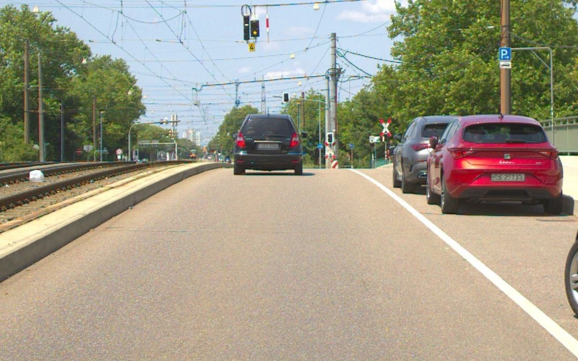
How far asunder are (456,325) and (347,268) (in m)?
4.36

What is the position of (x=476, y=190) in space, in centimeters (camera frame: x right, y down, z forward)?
(269, 14, 2480)

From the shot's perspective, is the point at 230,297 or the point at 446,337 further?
the point at 230,297

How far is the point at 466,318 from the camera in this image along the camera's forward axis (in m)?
12.7

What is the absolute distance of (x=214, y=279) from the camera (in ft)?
50.3

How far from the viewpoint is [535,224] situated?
76.0ft

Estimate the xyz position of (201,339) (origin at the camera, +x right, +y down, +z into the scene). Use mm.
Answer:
(-577, 1037, 11452)

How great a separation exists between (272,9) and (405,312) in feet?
211

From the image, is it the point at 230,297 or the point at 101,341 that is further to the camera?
the point at 230,297

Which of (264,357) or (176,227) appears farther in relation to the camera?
(176,227)

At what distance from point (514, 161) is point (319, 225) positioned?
11.8 ft

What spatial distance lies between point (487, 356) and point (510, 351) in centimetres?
28

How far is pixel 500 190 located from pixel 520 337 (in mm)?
13153

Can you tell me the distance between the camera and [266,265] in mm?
16921

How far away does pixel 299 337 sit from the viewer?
37.9 feet

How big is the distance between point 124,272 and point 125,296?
203 cm

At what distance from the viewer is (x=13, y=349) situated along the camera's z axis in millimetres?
10786

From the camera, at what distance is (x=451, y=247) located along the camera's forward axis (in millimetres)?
19160

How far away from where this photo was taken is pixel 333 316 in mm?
12841

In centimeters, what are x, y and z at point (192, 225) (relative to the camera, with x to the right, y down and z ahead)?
(-123, 58, 2233)

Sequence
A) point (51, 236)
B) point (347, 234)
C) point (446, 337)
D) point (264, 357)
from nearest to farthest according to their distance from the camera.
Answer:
point (264, 357)
point (446, 337)
point (51, 236)
point (347, 234)

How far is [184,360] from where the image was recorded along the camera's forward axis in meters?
10.6

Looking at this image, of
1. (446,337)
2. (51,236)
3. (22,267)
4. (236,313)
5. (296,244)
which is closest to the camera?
(446,337)
